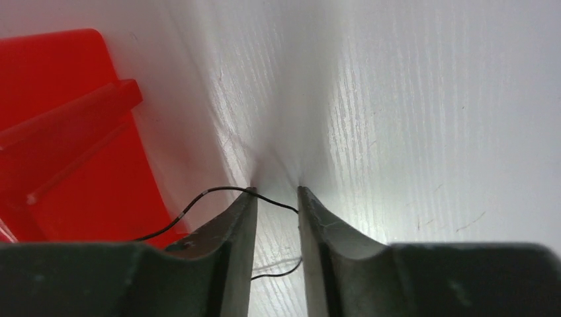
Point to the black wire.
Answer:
[229,188]

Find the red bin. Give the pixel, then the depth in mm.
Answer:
[67,131], 86 mm

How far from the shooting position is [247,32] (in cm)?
11.6

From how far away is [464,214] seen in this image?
0.521ft

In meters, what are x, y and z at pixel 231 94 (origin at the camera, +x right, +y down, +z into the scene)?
(-0.021, -0.029, 0.128)

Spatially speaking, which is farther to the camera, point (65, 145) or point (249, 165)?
point (249, 165)

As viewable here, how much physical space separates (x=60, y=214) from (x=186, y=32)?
0.08 meters

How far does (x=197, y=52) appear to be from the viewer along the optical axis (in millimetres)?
120

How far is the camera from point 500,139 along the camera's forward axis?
13.6 cm

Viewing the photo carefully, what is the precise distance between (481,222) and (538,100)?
72 millimetres

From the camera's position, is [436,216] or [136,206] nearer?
[136,206]

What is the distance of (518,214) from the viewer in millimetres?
158

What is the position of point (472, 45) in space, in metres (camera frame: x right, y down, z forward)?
(0.079, -0.047, 0.116)

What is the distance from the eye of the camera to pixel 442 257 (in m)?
0.03

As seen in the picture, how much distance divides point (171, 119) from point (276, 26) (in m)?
0.06

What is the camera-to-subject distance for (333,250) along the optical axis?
6.7 centimetres

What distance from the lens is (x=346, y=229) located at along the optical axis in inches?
3.48

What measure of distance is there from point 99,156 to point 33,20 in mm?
67

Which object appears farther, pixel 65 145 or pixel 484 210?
pixel 484 210
